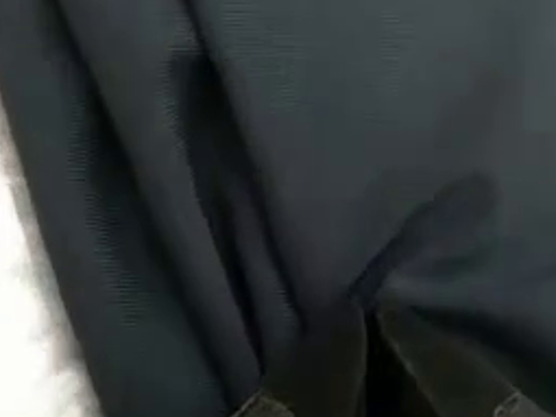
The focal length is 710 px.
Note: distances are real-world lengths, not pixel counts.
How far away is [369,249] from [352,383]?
48 mm

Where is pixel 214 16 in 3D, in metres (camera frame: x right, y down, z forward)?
(-0.011, -0.033, 0.121)

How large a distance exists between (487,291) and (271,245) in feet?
0.14

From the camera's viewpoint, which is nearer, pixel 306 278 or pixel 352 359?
pixel 352 359

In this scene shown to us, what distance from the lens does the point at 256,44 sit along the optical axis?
0.401 ft

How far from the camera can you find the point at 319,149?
122mm

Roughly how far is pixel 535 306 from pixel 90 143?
8.4 cm

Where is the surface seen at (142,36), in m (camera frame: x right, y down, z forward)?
(-0.022, -0.028, 0.117)

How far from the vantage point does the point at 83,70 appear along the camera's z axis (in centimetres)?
11.7

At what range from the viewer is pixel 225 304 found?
4.33 inches

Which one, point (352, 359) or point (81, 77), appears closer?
point (352, 359)

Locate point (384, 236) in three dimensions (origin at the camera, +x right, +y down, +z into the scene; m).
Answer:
(0.019, 0.005, 0.125)

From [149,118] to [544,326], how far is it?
0.08 m

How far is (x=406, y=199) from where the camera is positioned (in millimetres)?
128

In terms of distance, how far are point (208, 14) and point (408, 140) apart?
1.68 inches

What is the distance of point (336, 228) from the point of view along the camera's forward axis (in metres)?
0.12

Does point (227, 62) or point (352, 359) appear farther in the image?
point (227, 62)

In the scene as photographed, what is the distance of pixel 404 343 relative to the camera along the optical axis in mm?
88

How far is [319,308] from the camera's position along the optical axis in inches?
4.59

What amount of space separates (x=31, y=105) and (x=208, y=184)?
1.19 inches

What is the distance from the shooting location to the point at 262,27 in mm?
124
